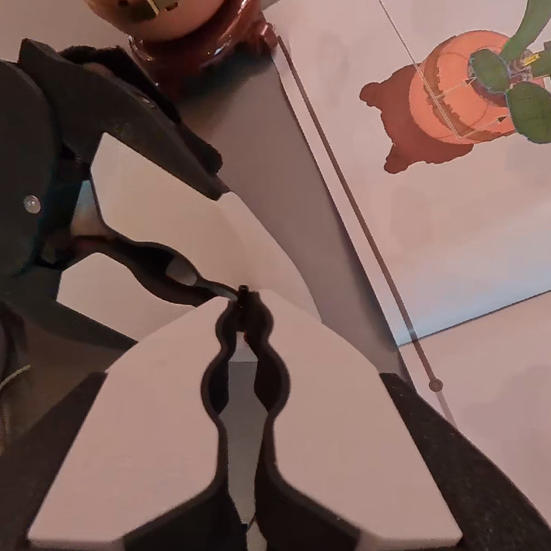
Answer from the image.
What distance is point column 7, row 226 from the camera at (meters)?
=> Approx. 0.148 meters
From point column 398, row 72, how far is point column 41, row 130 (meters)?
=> Approx. 0.163 meters
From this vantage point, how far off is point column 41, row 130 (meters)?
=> Approx. 0.138 meters
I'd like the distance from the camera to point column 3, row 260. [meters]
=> Approx. 0.152 meters
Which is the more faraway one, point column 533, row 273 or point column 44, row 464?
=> Point column 533, row 273
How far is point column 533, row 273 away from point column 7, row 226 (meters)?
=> Approx. 0.193 meters
